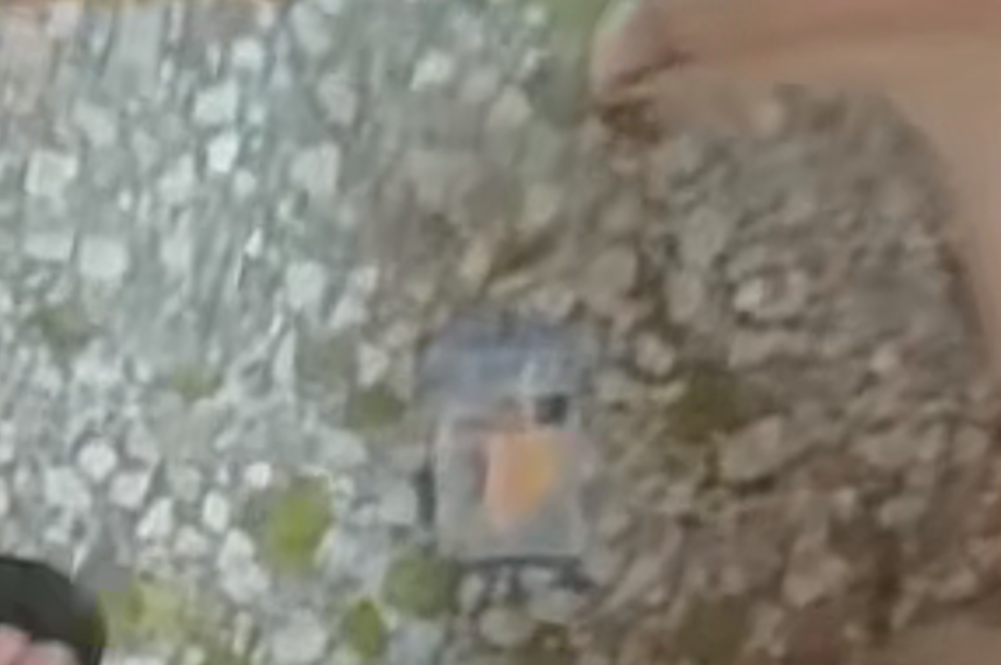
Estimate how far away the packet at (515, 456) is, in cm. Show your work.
Edges: (497, 312), (512, 565)
True size ≈ 11.4 cm
Size in the image = sqrt((512 - 497)^2 + (565 - 312)^2) = 253 px
Focal length ≈ 2170 px
Depth = focal length * true size / size in the image = 2170 * 11.4 / 253 = 97.8 cm
